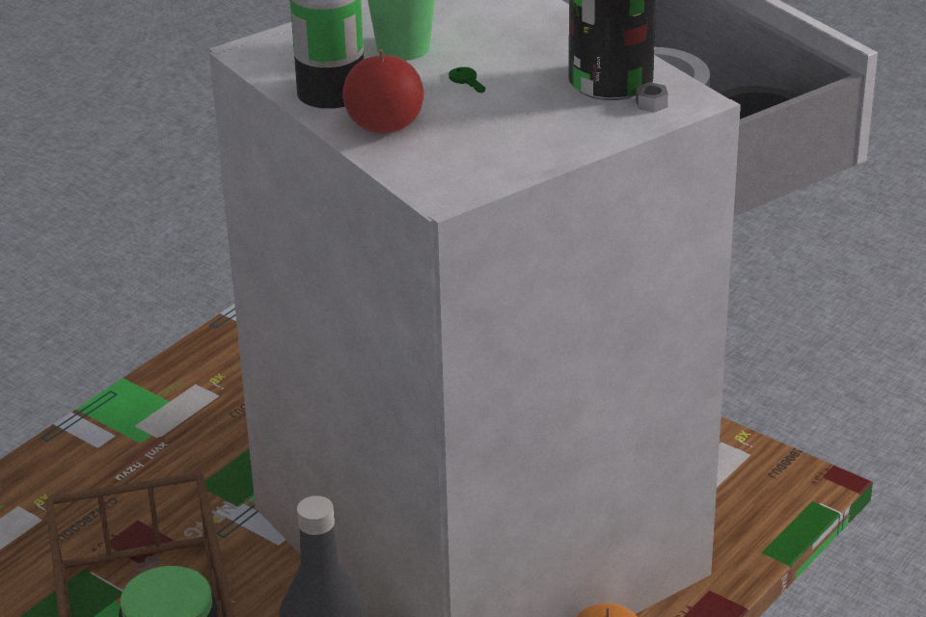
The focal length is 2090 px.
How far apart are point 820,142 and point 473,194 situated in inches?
15.69

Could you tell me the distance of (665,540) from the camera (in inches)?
79.87

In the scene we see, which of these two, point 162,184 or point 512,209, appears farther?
point 162,184

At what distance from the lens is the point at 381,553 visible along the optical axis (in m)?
1.96

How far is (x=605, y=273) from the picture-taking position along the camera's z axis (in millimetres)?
1795

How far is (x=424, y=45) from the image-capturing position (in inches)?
73.83

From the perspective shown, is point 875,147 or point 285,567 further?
point 875,147

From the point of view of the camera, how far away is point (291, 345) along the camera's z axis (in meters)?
1.97

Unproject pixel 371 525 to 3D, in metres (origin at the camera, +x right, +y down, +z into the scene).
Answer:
(-0.085, 0.204, 1.960)

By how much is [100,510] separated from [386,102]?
60.4cm

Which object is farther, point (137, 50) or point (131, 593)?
point (137, 50)

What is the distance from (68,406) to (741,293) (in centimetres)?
128.6

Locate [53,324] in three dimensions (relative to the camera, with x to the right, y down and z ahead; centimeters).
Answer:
(-77.8, 3.0, 397.8)

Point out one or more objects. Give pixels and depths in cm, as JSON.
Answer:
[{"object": "nut", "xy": [651, 96], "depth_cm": 178.3}]

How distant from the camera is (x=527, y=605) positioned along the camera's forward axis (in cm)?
194.9

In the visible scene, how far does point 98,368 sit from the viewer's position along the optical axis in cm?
385.8

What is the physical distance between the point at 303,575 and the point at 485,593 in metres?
0.21

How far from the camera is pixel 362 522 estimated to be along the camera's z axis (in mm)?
1976
